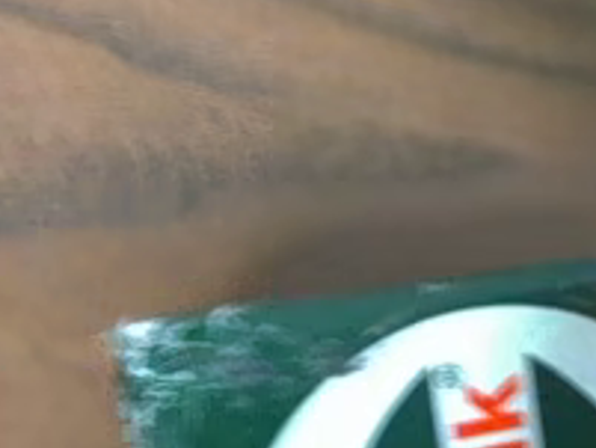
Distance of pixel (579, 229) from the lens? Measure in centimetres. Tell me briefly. Roughly 12.7 cm.
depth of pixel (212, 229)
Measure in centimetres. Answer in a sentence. That's 12.8 cm.
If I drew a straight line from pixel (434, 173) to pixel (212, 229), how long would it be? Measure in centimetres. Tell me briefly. Around 3.0 cm.
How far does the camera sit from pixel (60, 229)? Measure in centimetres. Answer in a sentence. The depth is 12.8 cm.
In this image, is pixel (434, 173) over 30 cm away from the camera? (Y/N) N
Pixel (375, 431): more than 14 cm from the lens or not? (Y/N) N
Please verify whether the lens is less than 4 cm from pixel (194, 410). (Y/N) N
